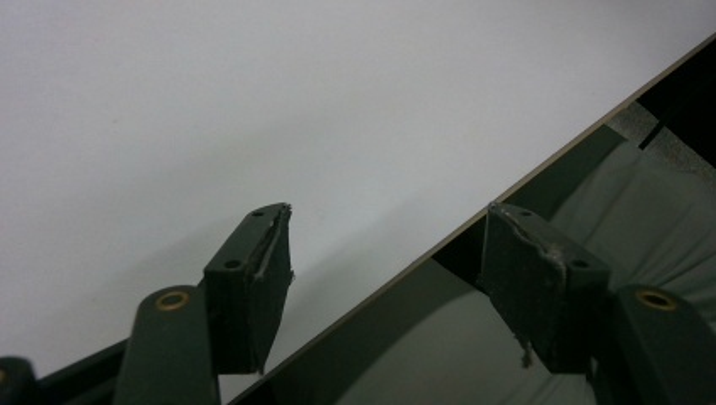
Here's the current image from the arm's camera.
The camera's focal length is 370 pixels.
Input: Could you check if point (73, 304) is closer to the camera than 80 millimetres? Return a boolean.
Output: False
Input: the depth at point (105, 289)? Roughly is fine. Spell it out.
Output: One hundred twenty-nine millimetres
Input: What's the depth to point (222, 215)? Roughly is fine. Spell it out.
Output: One hundred fifty-one millimetres
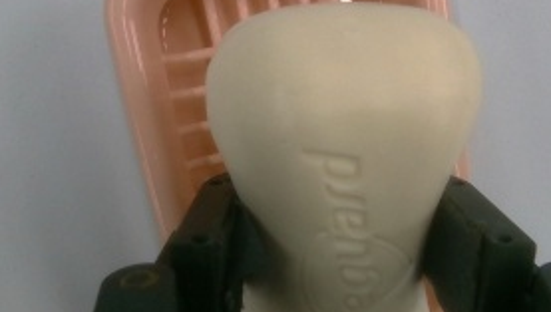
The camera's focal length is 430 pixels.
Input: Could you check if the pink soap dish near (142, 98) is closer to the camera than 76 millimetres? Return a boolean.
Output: False
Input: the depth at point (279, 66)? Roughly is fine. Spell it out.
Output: Seventy-five millimetres
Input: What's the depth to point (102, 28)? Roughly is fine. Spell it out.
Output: One hundred thirty-six millimetres
